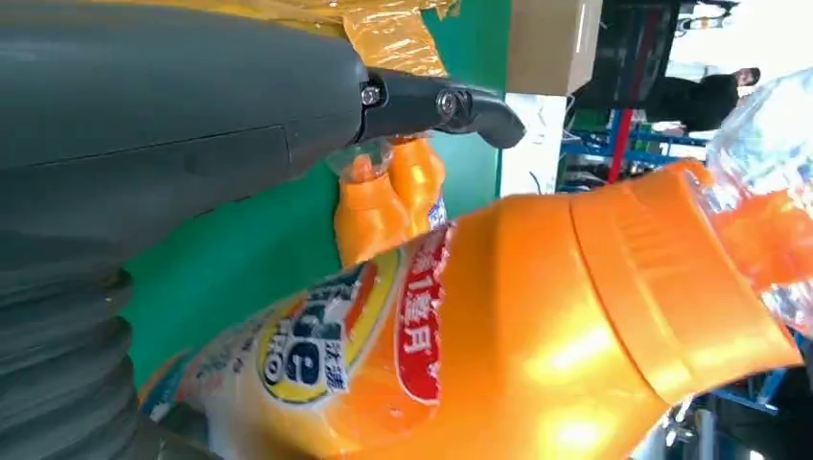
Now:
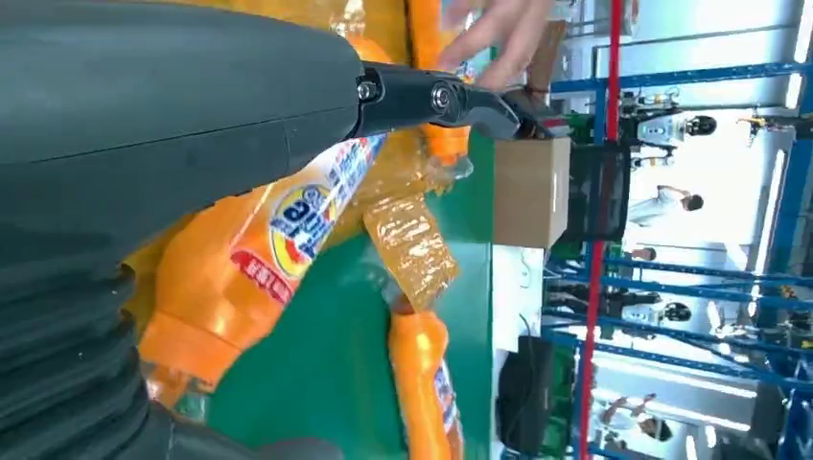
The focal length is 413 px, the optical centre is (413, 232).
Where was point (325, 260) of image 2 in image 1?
hidden
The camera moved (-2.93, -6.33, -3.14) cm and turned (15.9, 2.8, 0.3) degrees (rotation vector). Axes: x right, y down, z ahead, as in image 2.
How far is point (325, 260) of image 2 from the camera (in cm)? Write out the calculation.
In image 1: hidden, so can't triangulate
Depth by eye ≈ 39.2 cm
